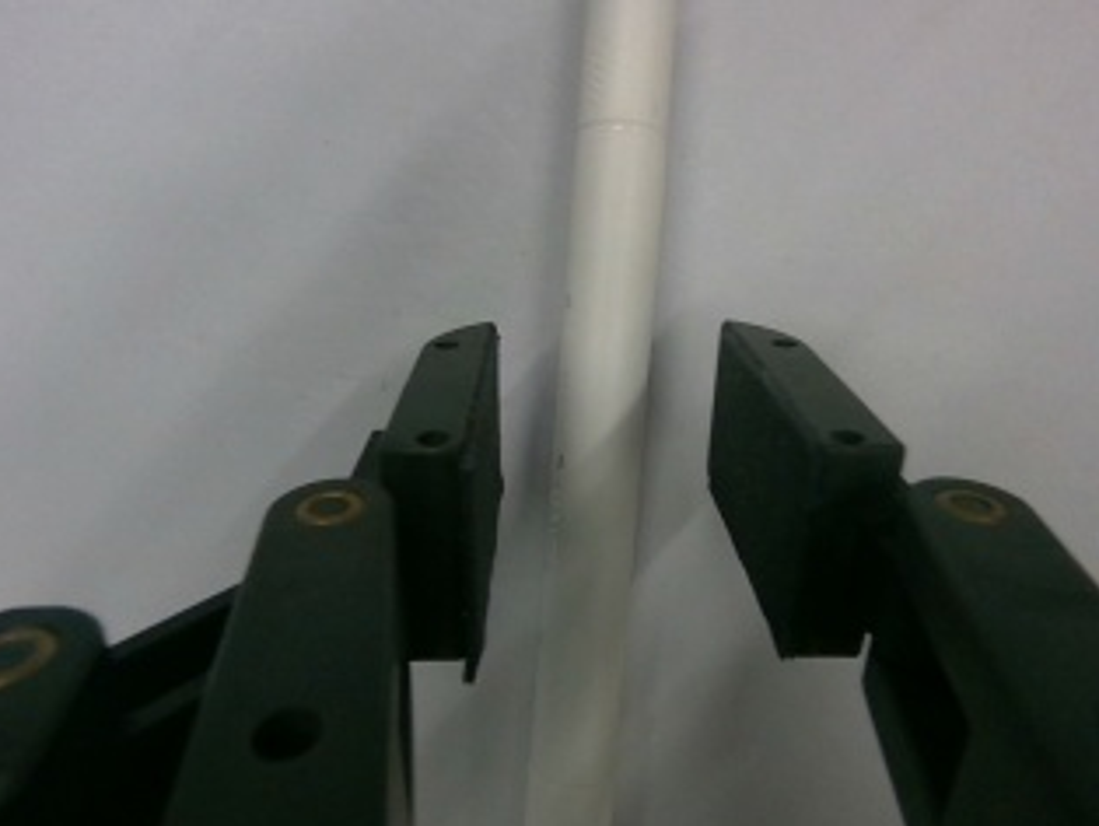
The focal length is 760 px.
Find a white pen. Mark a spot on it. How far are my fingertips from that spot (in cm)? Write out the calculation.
Where the fingertips would meet: pixel (590, 387), depth ≈ 10.8 cm
White pen: pixel (607, 351), depth ≈ 10.9 cm
Forward = object depth - fingertip depth = 10.9 - 10.8 = 0.1 cm
Right of the fingertips ≈ 0.3 cm
Down from the fingertips ≈ -0.5 cm
Total distance = √(forward² + right² + down²) = √(0.1² + 0.3² + (-0.5)²) = 0.6 cm
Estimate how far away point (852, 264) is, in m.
0.118
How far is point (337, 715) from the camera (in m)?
0.051
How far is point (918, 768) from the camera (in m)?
0.068
